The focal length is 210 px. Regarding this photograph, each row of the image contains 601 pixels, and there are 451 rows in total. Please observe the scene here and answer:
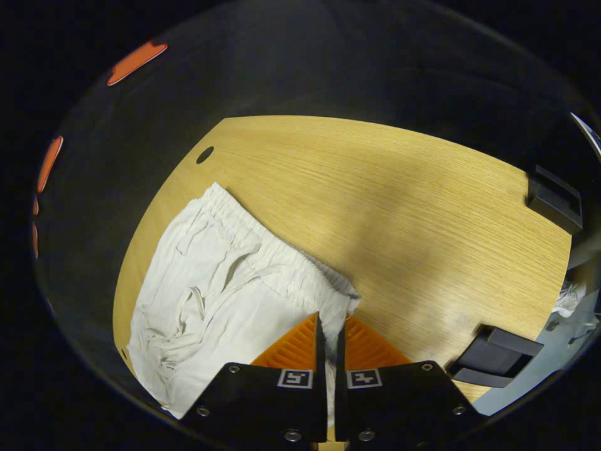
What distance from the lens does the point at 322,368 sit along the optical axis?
0.07 meters

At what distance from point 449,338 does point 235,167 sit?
1.185ft

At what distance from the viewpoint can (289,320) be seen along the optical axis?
0.513 feet

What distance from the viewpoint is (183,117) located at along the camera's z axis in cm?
39.9

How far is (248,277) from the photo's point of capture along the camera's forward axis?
195 mm

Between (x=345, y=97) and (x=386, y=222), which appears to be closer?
(x=386, y=222)

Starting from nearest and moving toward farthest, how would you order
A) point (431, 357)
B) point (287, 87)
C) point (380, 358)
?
point (380, 358), point (431, 357), point (287, 87)

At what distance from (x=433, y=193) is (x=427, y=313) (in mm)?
119

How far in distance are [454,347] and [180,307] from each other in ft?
1.01

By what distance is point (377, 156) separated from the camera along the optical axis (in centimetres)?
19.6

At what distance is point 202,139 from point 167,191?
7.73 inches

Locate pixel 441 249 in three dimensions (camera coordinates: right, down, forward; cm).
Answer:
(11.2, 2.2, 13.2)

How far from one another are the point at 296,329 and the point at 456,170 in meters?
0.21

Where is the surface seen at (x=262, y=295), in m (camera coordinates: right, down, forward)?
(-0.038, 0.075, 0.180)

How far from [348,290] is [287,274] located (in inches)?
2.28

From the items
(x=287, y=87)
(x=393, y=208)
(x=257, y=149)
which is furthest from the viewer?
(x=287, y=87)

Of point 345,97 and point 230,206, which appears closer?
point 230,206

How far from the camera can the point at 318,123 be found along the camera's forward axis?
267mm

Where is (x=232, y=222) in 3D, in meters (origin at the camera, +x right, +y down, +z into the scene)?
(-0.084, -0.004, 0.238)

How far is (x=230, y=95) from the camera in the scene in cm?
43.7

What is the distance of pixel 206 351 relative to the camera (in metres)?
0.17

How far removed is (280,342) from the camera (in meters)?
0.10

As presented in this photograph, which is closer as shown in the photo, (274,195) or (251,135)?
(274,195)
